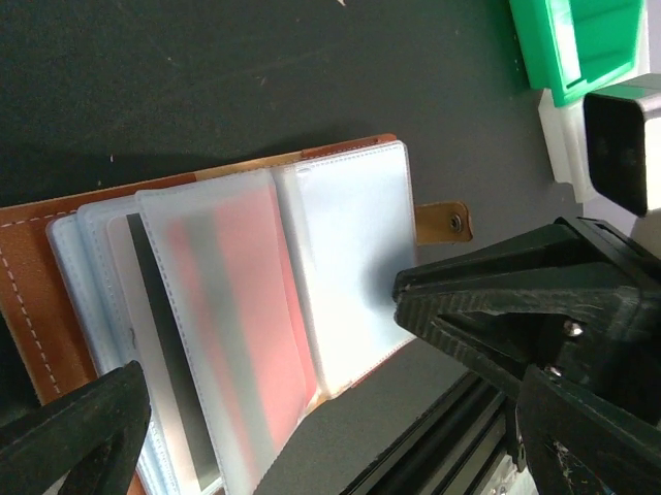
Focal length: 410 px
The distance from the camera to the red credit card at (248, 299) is 12.7 cm.
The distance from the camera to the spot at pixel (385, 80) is 20.8 cm.
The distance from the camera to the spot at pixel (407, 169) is 18.3 cm.
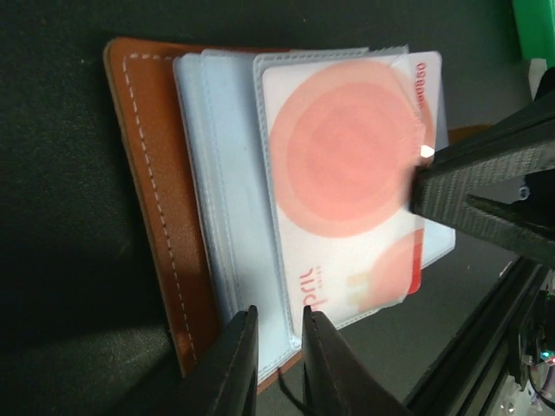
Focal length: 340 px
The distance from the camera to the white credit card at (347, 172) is 10.1 cm.
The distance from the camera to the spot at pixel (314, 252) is 10.2 cm.
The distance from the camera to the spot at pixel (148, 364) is 8.7 cm.
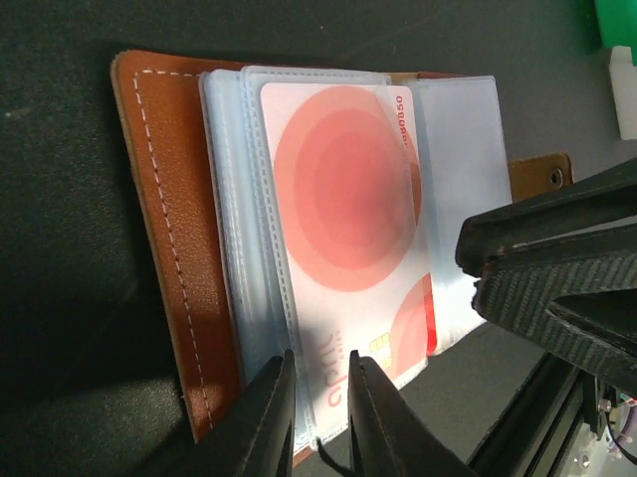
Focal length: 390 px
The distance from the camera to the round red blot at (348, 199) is 10.4 cm.
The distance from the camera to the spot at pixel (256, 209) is 8.7 cm.
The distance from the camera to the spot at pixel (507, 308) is 9.1 cm.
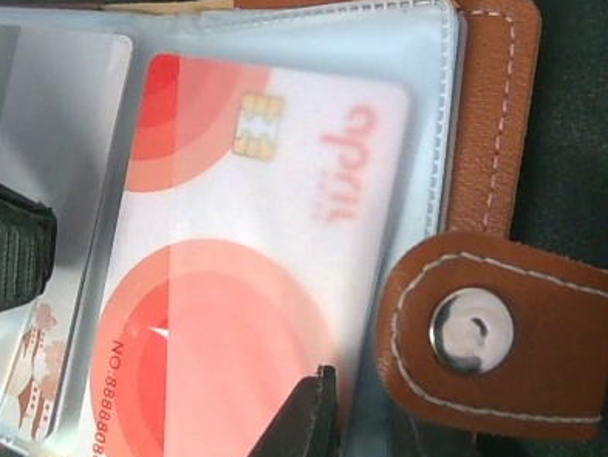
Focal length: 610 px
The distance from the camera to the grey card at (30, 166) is 13.5 cm.
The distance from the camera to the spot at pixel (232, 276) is 10.7 cm.
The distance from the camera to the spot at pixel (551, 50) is 9.3 cm.
